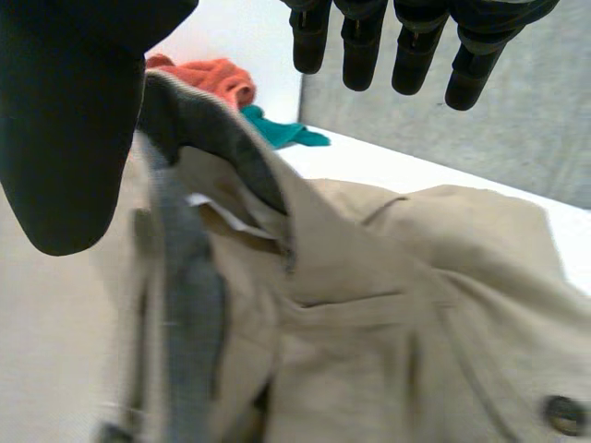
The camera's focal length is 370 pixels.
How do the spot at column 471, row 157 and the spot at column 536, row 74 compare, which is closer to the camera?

spot at column 536, row 74

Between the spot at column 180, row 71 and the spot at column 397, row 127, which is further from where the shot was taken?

spot at column 397, row 127

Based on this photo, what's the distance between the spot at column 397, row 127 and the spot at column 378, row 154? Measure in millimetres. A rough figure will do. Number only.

75

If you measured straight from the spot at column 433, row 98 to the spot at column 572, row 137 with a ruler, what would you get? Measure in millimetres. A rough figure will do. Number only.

218

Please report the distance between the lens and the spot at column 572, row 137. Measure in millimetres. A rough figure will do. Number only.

487

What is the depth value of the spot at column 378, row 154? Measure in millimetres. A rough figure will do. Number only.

673

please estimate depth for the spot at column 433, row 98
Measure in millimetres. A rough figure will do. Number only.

630

